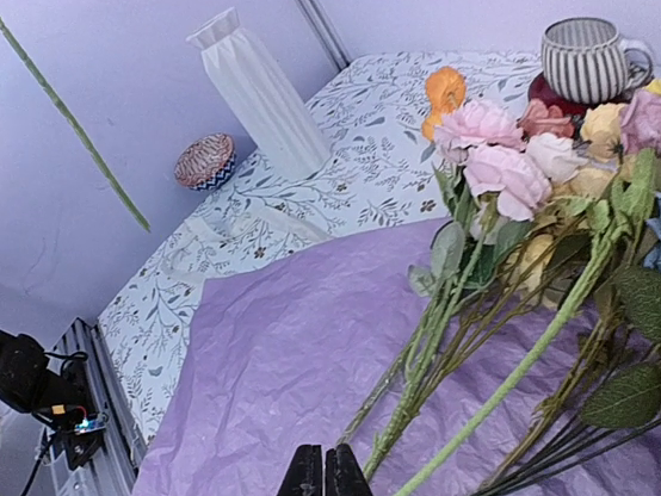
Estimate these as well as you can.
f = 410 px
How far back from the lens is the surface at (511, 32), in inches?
19.5 in from the camera.
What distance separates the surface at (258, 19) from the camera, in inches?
26.7 in from the camera.
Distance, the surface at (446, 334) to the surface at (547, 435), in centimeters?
My estimate is 11.0 cm.
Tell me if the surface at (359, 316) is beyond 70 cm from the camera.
Nope.
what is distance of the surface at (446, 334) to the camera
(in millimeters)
It's roughly 295 mm from the lens.
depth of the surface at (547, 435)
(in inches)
It's roughly 8.2 in from the lens.
